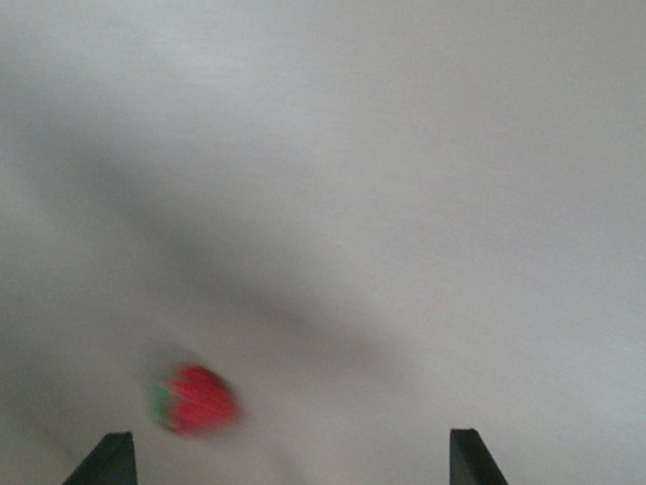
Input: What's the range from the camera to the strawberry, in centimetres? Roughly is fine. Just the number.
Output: 24
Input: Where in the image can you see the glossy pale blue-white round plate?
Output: Not in frame.
